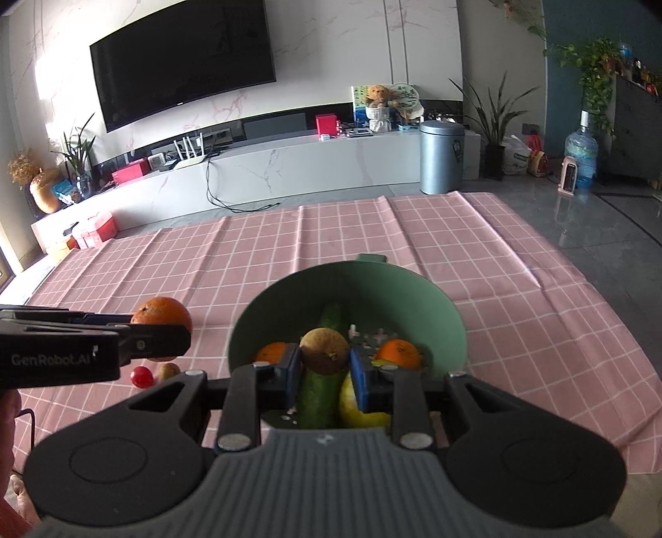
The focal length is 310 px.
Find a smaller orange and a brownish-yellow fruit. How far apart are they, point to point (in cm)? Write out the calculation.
Smaller orange: pixel (403, 354), depth ≈ 27.2 cm
Brownish-yellow fruit: pixel (325, 350), depth ≈ 14.1 cm
Offset in the image plane ≈ 7.9 cm
Depth offset = 27.2 − 14.1 = 13.1 cm
Total distance = √(offset in the image plane² + depth offset²) = √(7.9² + 13.1²) = 15.3 cm
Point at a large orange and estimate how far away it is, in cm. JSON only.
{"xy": [159, 311], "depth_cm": 16.2}
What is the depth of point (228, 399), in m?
0.07
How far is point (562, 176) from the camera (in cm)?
158.5
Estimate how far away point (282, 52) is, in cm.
147.4
